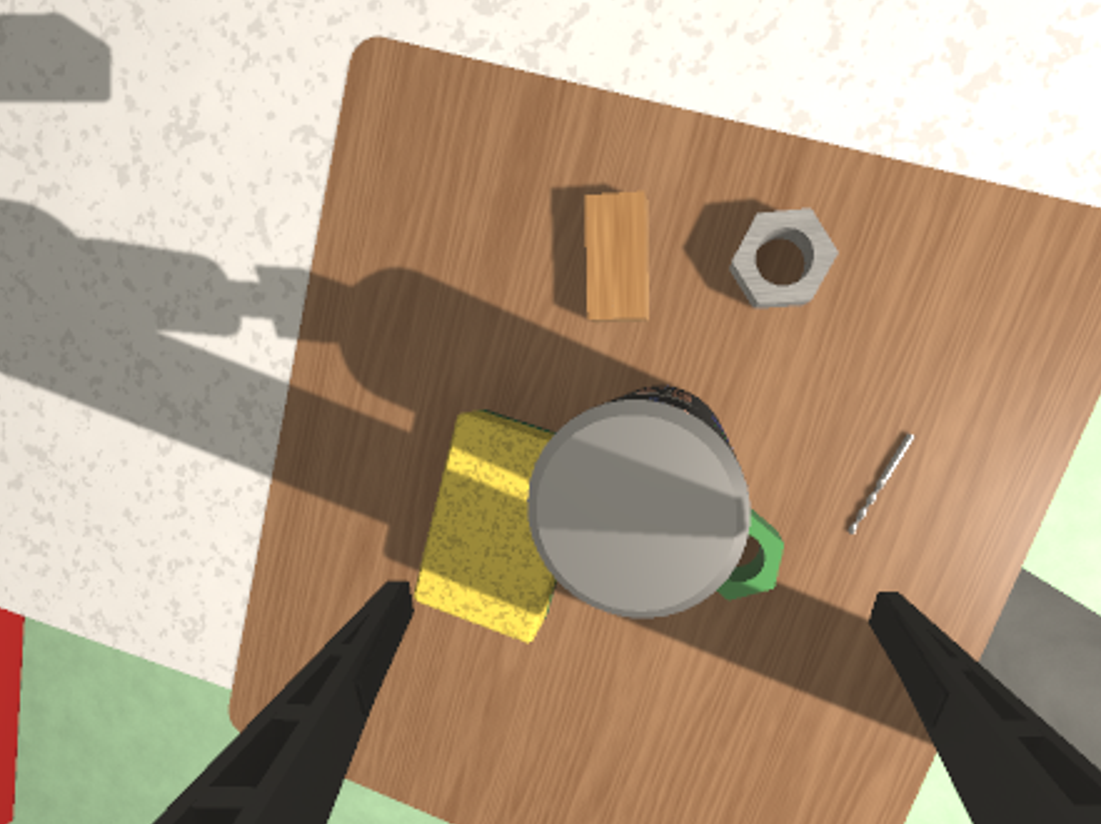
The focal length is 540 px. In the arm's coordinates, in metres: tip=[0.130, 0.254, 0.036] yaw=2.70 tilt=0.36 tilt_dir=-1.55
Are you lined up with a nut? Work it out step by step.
Nut: at (757, 565)
Where the gripper would land: (653, 552)
Error right in the picture: about 0.044 m
Error up in the picture: about -0.042 m
Picture right, in the arm's axes = (cos(yaw), sin(yaw)) = (cos(2.70), sin(2.70)) = (-0.904, 0.427)
Picture up, in the arm's axes = (-sin(yaw), cos(yaw)) = (-0.427, -0.904)
Move = error right * picture right + error up * picture up = 0.044 * (-0.904, 0.427) + (-0.042) * (-0.427, -0.904) = (-0.022, 0.057) m
Goal = tip + move = (0.130, 0.254) + (-0.022, 0.057) = (0.108, 0.311) m
Length of the move = sqrt((-0.022)^2 + 0.057^2) = 0.061 m
Lined up (within 0.02 m)? 0.061 >= 0.02, so no
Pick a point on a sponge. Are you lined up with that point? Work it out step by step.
Sponge: at (488, 530)
Where the gripper would land: (653, 552)
Error right in the picture: about -0.087 m
Error up in the picture: about -0.029 m (measured parallel to the ground, though from here the point appears above the landing spot)
Picture right, in the arm's axes = (cos(yaw), sin(yaw)) = (cos(2.70), sin(2.70)) = (-0.904, 0.427)
Picture up, in the arm's axes = (-sin(yaw), cos(yaw)) = (-0.427, -0.904)
Move = error right * picture right + error up * picture up = -0.087 * (-0.904, 0.427) + (-0.029) * (-0.427, -0.904) = (0.091, -0.011) m
Goal = tip + move = (0.130, 0.254) + (0.091, -0.011) = (0.221, 0.243) m
Length of the move = sqrt(0.091^2 + (-0.011)^2) = 0.092 m
Lined up (within 0.02 m)? 0.092 >= 0.02, so no
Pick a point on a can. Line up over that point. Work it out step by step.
Can: at (640, 505)
Where the gripper would land: (653, 552)
Error right in the picture: about -0.004 m
Error up in the picture: about 0.014 m
Picture right, in the arm's axes = (cos(yaw), sin(yaw)) = (cos(2.70), sin(2.70)) = (-0.904, 0.427)
Picture up, in the arm's axes = (-sin(yaw), cos(yaw)) = (-0.427, -0.904)
Move = error right * picture right + error up * picture up = -0.004 * (-0.904, 0.427) + 0.014 * (-0.427, -0.904) = (-0.002, -0.014) m
Goal = tip + move = (0.130, 0.254) + (-0.002, -0.014) = (0.128, 0.240) m
Length of the move = sqrt((-0.002)^2 + (-0.014)^2) = 0.014 m
Lined up before the move (within 0.02 m)? 0.014 < 0.02, so yes
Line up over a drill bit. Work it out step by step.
Drill bit: at (882, 480)
Where the gripper would land: (653, 552)
Error right in the picture: about 0.100 m
Error up in the picture: about 0.002 m
Picture right, in the arm's axes = (cos(yaw), sin(yaw)) = (cos(2.70), sin(2.70)) = (-0.904, 0.427)
Picture up, in the arm's axes = (-sin(yaw), cos(yaw)) = (-0.427, -0.904)
Move = error right * picture right + error up * picture up = 0.100 * (-0.904, 0.427) + 0.002 * (-0.427, -0.904) = (-0.091, 0.041) m
Goal = tip + move = (0.130, 0.254) + (-0.091, 0.041) = (0.039, 0.295) m
Length of the move = sqrt((-0.091)^2 + 0.041^2) = 0.100 m
Lined up before the move (within 0.02 m)? 0.100 >= 0.02, so no
